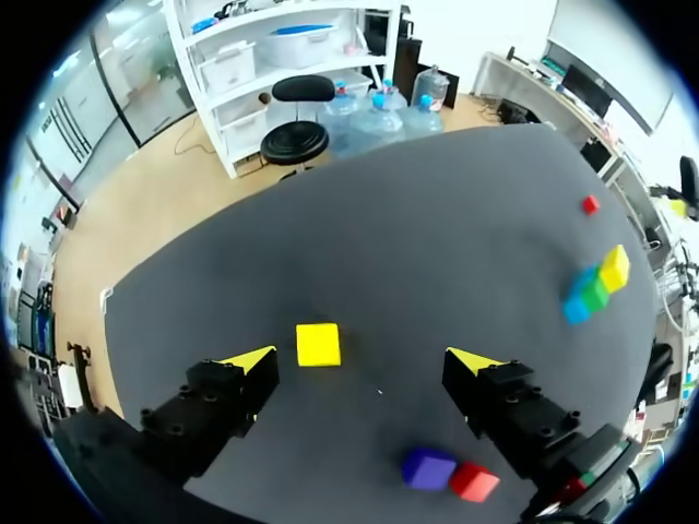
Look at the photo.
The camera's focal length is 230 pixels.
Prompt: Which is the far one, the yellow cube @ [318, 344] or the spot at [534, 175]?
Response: spot at [534, 175]

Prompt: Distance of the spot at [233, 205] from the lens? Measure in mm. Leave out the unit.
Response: 243

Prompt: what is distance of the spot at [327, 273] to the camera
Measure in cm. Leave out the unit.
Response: 21.2

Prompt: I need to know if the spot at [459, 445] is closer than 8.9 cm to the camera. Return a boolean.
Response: False

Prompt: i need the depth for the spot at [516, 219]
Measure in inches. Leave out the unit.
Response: 10.0

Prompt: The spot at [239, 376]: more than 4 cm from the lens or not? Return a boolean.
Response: True

